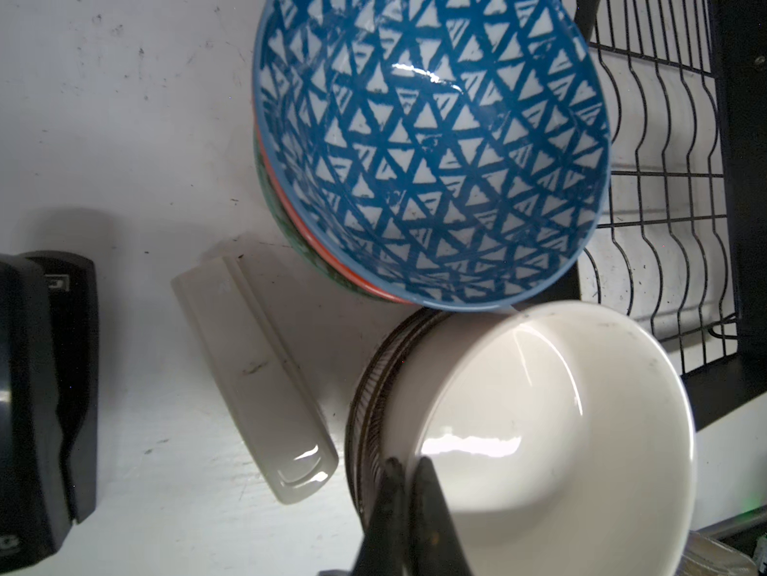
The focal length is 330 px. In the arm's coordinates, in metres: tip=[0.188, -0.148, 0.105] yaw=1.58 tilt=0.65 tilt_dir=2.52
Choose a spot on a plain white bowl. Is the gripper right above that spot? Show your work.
Plain white bowl: at (542, 406)
Spot straight below the gripper: (375, 441)
Offset right in the picture ≈ 0.077 m
Offset up in the picture ≈ 0.002 m
Picture right, in the arm's axes = (cos(yaw), sin(yaw)) = (cos(1.58), sin(1.58)) = (-0.009, 1.000)
Picture up, in the arm's axes = (-sin(yaw), cos(yaw)) = (-1.000, -0.009)
Move = offset right * picture right + offset up * picture up = 0.077 * (-0.009, 1.000) + 0.002 * (-1.000, -0.009) = (-0.003, 0.077) m
Target = tip + move = (0.188, -0.148) + (-0.003, 0.077) = (0.185, -0.071) m
Length of the move = sqrt((-0.003)^2 + 0.077^2) = 0.077 m
Lined up (within 0.02 m)? 0.077 >= 0.02, so no
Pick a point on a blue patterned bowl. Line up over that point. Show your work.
Blue patterned bowl: at (432, 120)
Spot straight below the gripper: (375, 441)
Offset right in the picture ≈ 0.032 m
Offset up in the picture ≈ 0.122 m
Picture right, in the arm's axes = (cos(yaw), sin(yaw)) = (cos(1.58), sin(1.58)) = (-0.009, 1.000)
Picture up, in the arm's axes = (-sin(yaw), cos(yaw)) = (-1.000, -0.009)
Move = offset right * picture right + offset up * picture up = 0.032 * (-0.009, 1.000) + 0.122 * (-1.000, -0.009) = (-0.122, 0.031) m
Target = tip + move = (0.188, -0.148) + (-0.122, 0.031) = (0.066, -0.117) m
Length of the move = sqrt((-0.122)^2 + 0.031^2) = 0.126 m
Lined up already (within 0.02 m)? 0.126 >= 0.02, so no
